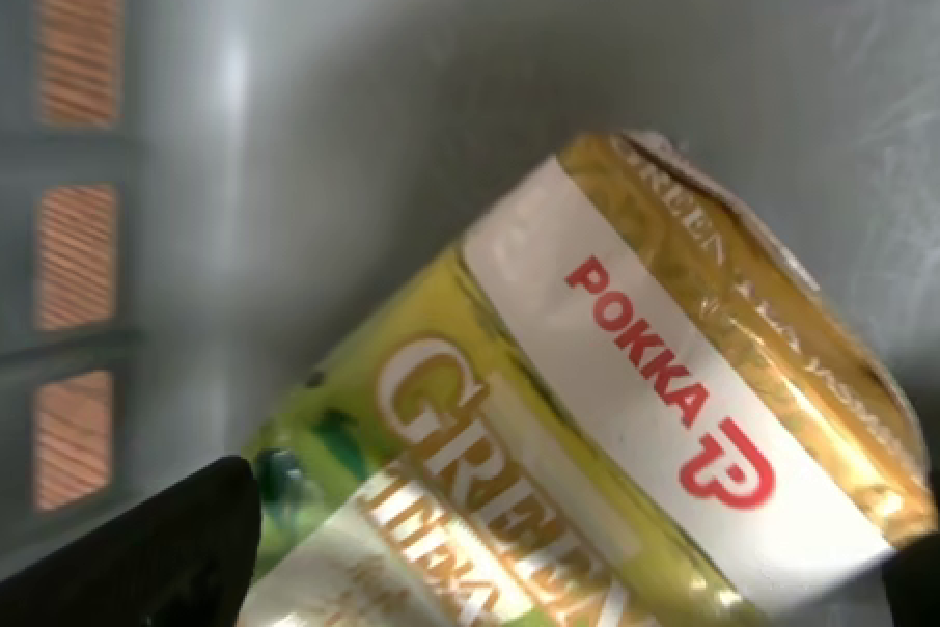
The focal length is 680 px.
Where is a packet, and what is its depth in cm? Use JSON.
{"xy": [600, 443], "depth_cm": 7.6}
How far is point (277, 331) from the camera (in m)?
0.139
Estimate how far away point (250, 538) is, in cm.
9.2
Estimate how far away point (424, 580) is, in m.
0.086
